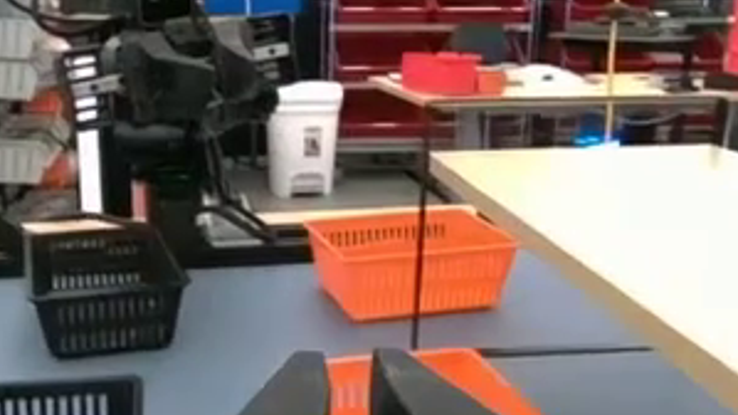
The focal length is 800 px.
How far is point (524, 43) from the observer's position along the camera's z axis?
4.002 metres

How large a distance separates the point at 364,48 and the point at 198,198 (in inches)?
127.90

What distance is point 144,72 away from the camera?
0.524 meters

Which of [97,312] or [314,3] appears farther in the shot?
[314,3]

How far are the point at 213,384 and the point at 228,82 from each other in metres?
0.219

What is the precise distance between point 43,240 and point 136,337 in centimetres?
17.8

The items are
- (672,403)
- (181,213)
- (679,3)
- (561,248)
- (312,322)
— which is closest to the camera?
(561,248)

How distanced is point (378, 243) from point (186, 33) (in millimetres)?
236

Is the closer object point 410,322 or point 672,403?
point 672,403

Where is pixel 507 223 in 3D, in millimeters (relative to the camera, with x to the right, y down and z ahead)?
(62, 8, 382)

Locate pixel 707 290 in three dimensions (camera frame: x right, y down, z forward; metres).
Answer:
(0.112, 0.028, 0.282)

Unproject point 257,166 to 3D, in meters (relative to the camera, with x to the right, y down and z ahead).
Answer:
(-0.546, -0.195, 3.842)

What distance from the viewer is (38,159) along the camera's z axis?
8.616 ft

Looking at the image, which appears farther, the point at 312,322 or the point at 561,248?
the point at 312,322

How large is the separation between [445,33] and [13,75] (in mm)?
2119

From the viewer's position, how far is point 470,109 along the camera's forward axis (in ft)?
8.176

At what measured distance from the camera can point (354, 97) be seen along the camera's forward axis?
12.670 feet

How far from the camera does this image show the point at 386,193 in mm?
3706

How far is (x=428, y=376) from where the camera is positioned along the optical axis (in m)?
0.096

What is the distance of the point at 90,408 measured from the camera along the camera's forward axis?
1.237 ft

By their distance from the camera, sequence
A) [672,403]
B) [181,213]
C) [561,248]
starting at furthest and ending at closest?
1. [181,213]
2. [672,403]
3. [561,248]

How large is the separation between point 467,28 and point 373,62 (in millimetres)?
464

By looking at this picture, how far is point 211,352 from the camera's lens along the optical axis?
527 mm
